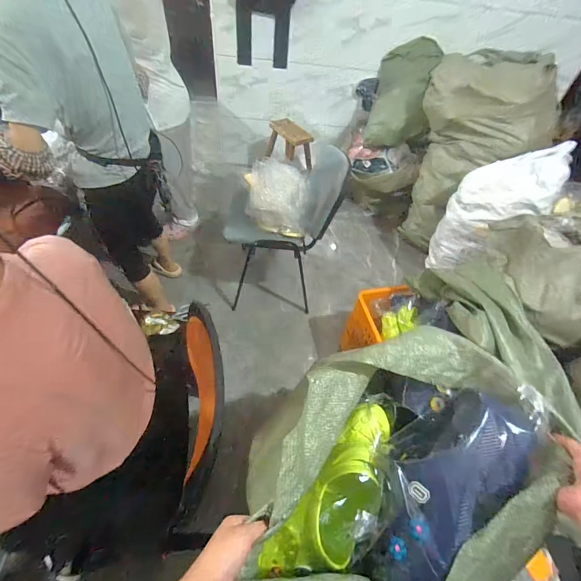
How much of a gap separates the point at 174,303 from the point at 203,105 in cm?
167.0

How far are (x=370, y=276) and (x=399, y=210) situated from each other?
0.491 m

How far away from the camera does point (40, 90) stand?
2.352 ft

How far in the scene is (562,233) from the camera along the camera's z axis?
44.91 inches

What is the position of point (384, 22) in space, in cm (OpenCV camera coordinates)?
(52.1, -148.1, 173.5)

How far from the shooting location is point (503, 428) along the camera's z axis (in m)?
0.428

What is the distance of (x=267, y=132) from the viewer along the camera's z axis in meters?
2.163

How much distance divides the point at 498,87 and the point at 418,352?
5.591 ft

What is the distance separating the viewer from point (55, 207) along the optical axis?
99.3cm

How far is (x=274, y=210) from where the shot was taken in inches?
49.53

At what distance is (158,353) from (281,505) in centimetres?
92.0

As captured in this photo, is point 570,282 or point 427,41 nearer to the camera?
point 570,282

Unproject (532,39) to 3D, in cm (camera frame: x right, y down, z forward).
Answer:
(124.5, -128.9, 161.6)

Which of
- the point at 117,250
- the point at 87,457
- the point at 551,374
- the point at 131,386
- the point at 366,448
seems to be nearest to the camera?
the point at 366,448

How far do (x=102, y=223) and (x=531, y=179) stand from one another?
168.4 centimetres

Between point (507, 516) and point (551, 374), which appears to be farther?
point (551, 374)

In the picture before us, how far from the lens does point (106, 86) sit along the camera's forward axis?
2.593 feet

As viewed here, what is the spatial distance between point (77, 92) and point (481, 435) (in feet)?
3.566

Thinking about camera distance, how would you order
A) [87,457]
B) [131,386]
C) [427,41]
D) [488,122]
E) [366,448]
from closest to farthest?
[366,448]
[87,457]
[131,386]
[488,122]
[427,41]

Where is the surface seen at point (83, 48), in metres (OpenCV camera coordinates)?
(-0.476, -0.556, 0.724)

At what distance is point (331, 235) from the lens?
2.005m

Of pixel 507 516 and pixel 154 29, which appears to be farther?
pixel 154 29

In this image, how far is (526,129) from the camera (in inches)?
52.60
